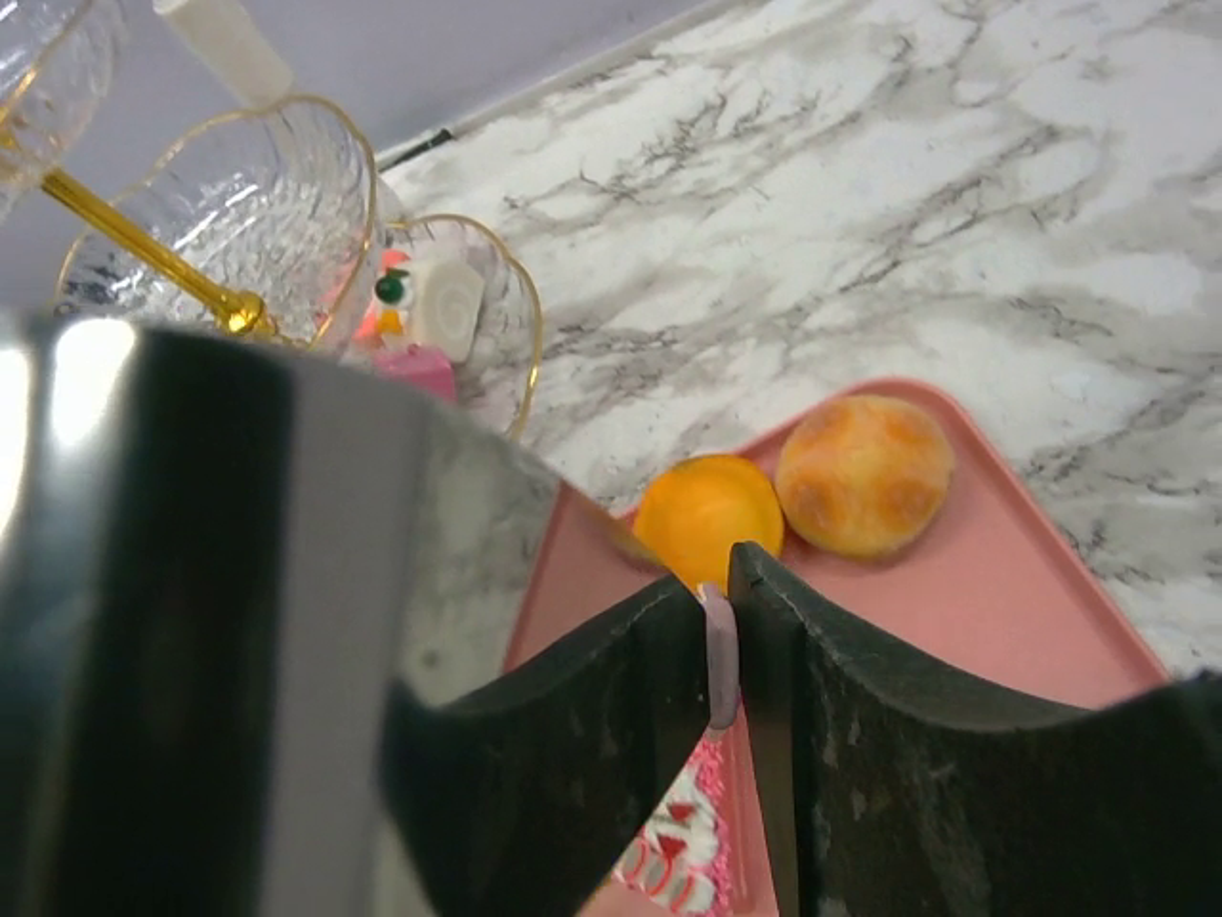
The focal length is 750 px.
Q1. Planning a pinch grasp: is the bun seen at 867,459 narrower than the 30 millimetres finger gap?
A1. No.

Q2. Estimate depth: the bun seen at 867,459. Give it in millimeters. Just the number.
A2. 282

